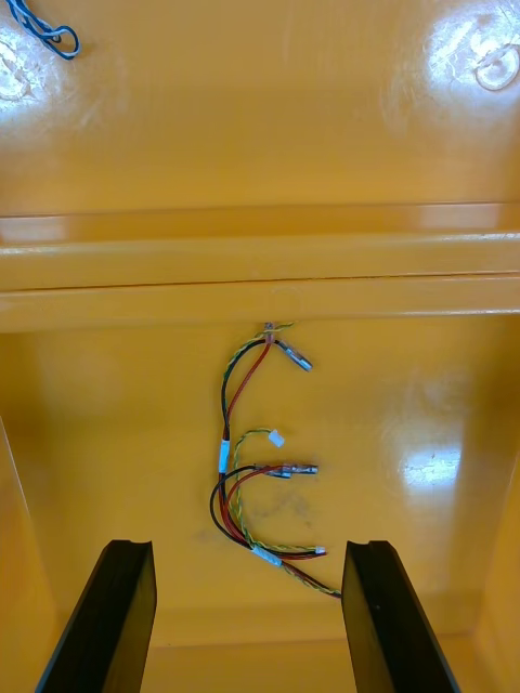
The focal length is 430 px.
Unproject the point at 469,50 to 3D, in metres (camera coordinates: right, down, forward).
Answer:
(0.092, -0.124, 0.178)

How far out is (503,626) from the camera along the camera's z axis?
28.2 centimetres

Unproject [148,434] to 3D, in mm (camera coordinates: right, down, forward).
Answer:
(-57, 50, 239)

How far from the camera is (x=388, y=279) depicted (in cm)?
14.7

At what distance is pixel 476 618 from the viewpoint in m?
0.31

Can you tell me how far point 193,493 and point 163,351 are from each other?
3.64 inches

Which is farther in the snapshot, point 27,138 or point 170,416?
point 170,416

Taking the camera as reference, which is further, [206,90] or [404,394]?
[404,394]

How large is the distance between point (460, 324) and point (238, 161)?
139 mm

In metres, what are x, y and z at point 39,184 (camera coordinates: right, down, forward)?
(-0.095, -0.072, 0.190)

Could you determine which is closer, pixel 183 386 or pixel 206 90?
pixel 206 90

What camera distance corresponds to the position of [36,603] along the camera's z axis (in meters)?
0.27

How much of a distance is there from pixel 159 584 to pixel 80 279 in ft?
0.75

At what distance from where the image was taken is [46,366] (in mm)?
223

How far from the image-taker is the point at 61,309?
5.76 inches

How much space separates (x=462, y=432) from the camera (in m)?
0.25

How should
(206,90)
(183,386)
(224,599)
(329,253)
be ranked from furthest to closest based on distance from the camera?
(224,599) > (183,386) > (206,90) > (329,253)

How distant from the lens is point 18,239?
0.17m

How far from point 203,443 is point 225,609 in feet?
0.45

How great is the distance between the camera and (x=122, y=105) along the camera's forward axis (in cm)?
17.9

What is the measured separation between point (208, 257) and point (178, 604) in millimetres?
258

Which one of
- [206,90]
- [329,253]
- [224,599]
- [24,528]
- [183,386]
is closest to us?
[329,253]

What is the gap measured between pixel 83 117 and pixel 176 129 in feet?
0.13
